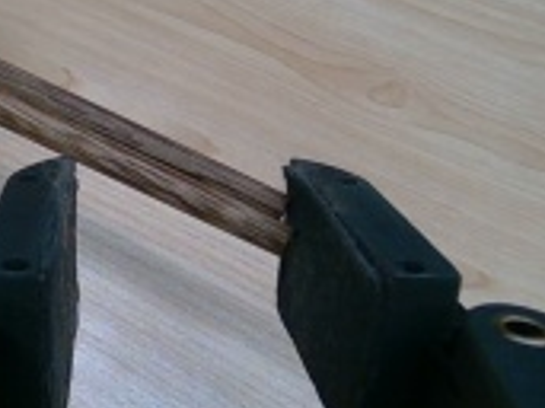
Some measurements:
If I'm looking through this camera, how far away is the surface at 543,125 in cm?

I'd estimate 25.2 centimetres.

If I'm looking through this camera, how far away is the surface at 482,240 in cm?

I'd estimate 21.2 centimetres.

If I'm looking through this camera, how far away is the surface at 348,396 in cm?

I'd estimate 8.2 centimetres.

